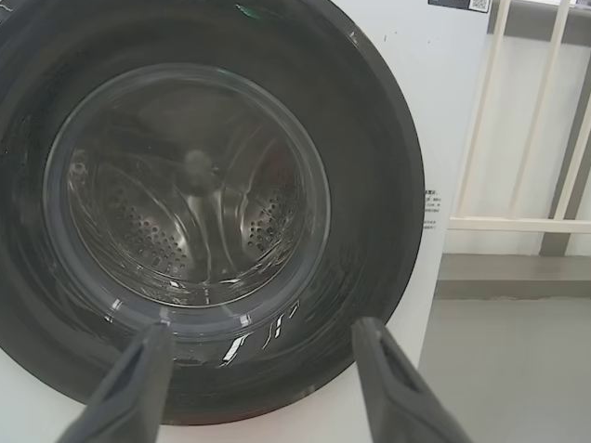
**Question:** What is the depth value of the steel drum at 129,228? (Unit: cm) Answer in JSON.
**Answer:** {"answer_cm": 53.6}

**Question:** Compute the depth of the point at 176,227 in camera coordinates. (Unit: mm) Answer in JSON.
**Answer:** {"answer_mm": 542}

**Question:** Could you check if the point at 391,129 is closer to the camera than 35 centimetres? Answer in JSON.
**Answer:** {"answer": false}

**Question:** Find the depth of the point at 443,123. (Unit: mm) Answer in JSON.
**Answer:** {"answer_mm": 524}

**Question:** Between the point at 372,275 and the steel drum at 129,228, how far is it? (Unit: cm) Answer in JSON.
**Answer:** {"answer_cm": 28.8}

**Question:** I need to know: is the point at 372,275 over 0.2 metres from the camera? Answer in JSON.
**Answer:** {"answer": true}

